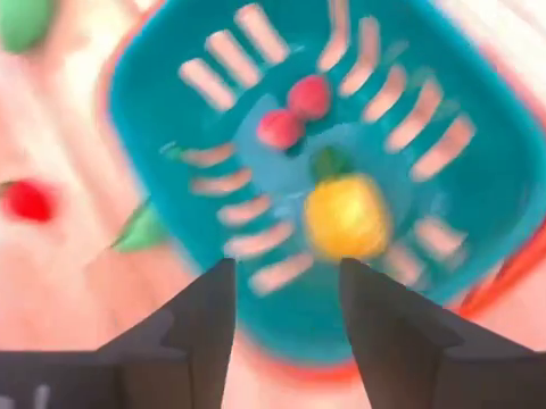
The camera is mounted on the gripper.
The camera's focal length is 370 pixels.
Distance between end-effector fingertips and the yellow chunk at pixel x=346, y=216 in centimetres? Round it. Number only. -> 11
